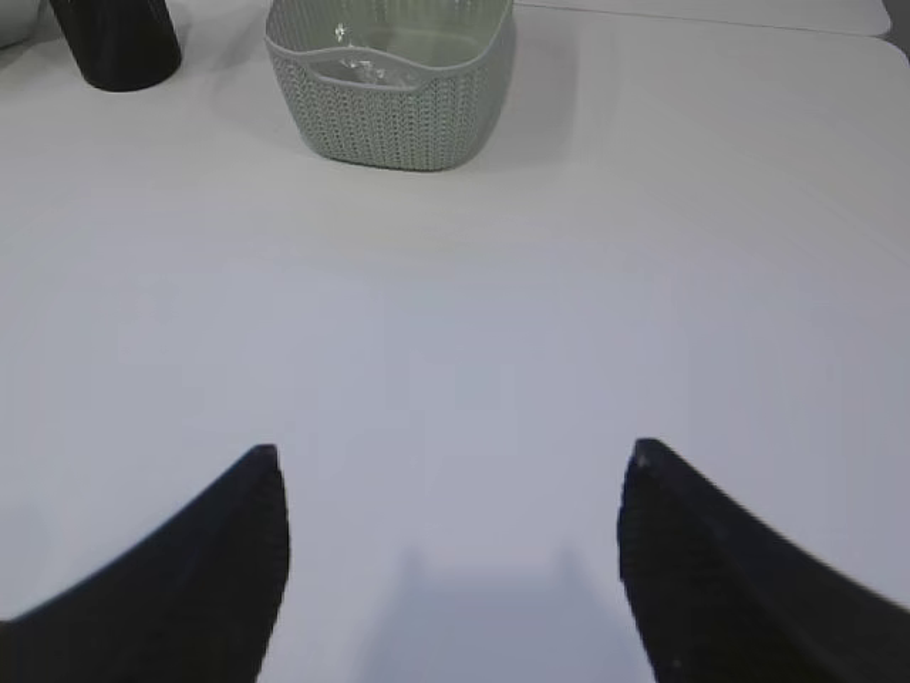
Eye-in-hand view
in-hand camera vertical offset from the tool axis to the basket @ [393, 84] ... Up: 2.2 centimetres
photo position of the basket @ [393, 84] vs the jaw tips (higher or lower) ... Higher
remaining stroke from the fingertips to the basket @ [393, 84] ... 36.9 centimetres
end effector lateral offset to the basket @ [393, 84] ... Left: 3.0 centimetres
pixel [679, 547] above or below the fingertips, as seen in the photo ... Below
